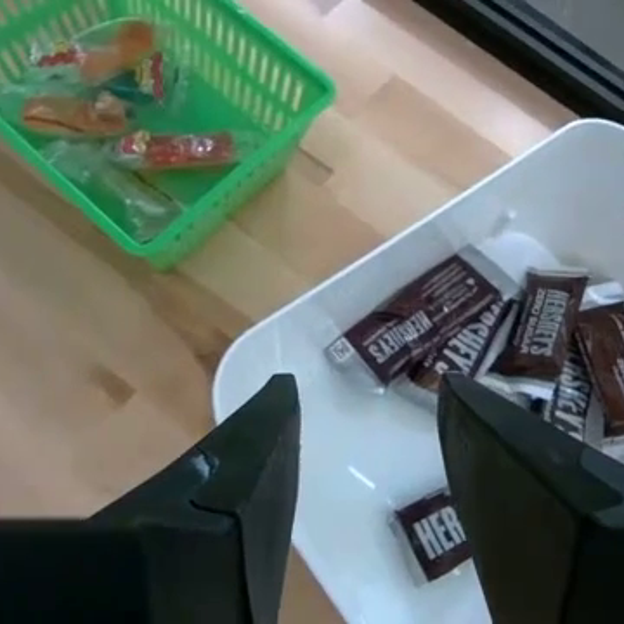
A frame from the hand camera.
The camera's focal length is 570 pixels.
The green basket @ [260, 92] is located 8.1 in from the end effector's fingertips.
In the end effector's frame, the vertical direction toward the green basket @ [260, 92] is up.
